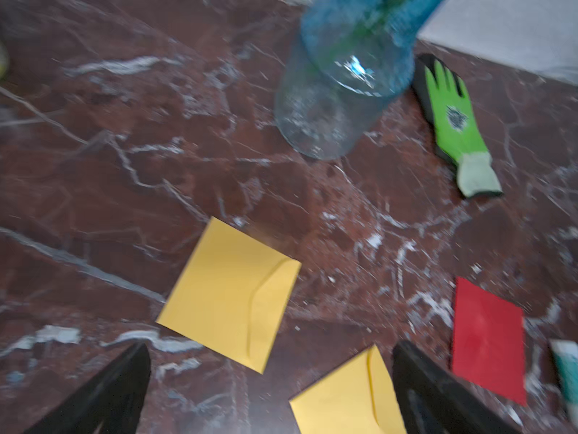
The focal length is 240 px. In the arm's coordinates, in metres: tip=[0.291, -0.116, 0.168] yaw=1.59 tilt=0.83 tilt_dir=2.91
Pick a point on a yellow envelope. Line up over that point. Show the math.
Yellow envelope: at (225, 306)
Spot straight below the gripper: (227, 324)
Error right in the image ≈ -0.004 m
Error up in the image ≈ 0.016 m
Image right, in the arm's axes = (cos(yaw), sin(yaw)) = (cos(1.59), sin(1.59)) = (-0.019, 1.000)
Image up, in the arm's axes = (-sin(yaw), cos(yaw)) = (-1.000, -0.019)
Move = error right * image right + error up * image up = -0.004 * (-0.019, 1.000) + 0.016 * (-1.000, -0.019) = (-0.016, -0.004) m
Goal = tip + move = (0.291, -0.116) + (-0.016, -0.004) = (0.275, -0.120) m
Length of the move = sqrt((-0.016)^2 + (-0.004)^2) = 0.016 m
Lined up to begin with (within 0.02 m)? 0.016 < 0.02, so yes
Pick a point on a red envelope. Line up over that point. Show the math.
Red envelope: at (487, 332)
Spot straight below the gripper: (227, 324)
Error right in the image ≈ 0.326 m
Error up in the image ≈ -0.014 m
Image right, in the arm's axes = (cos(yaw), sin(yaw)) = (cos(1.59), sin(1.59)) = (-0.019, 1.000)
Image up, in the arm's axes = (-sin(yaw), cos(yaw)) = (-1.000, -0.019)
Move = error right * image right + error up * image up = 0.326 * (-0.019, 1.000) + (-0.014) * (-1.000, -0.019) = (0.008, 0.326) m
Goal = tip + move = (0.291, -0.116) + (0.008, 0.326) = (0.299, 0.210) m
Length of the move = sqrt(0.008^2 + 0.326^2) = 0.326 m
Lined up to begin with (within 0.02 m)? 0.326 >= 0.02, so no
